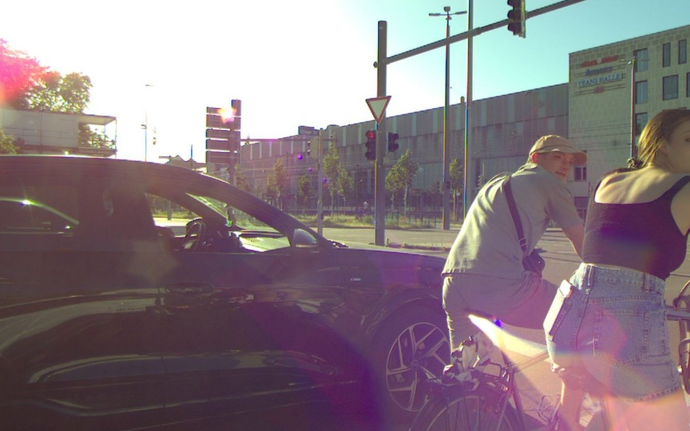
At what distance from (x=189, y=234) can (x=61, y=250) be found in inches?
68.6

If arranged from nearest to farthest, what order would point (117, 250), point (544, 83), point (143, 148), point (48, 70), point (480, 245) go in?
1. point (480, 245)
2. point (117, 250)
3. point (143, 148)
4. point (48, 70)
5. point (544, 83)

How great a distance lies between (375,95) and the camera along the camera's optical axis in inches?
638

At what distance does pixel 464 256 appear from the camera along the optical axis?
8.29 feet

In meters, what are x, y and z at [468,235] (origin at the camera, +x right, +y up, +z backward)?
(0.53, -0.08, -2.55)

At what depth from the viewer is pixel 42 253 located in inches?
114

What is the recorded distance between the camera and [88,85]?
65.1m

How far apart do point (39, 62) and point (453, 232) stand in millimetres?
73821

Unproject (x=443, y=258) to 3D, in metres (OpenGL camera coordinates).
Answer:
(0.44, -0.18, -2.61)

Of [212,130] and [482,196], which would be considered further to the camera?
[212,130]

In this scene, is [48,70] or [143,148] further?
[48,70]

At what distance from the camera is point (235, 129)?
109ft

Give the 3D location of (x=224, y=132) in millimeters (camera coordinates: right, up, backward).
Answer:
(-6736, 4467, -32948)

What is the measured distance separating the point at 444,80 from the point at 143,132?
865 inches

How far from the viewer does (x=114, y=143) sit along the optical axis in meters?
47.5

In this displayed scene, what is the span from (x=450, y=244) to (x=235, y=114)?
31826 millimetres

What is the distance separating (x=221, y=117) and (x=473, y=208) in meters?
31.5

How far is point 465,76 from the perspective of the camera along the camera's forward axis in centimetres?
1959

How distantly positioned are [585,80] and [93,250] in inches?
3003

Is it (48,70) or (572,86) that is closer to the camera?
(48,70)

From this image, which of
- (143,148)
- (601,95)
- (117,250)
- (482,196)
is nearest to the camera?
(482,196)

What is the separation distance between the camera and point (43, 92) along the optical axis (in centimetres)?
6116

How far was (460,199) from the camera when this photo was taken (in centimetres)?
258
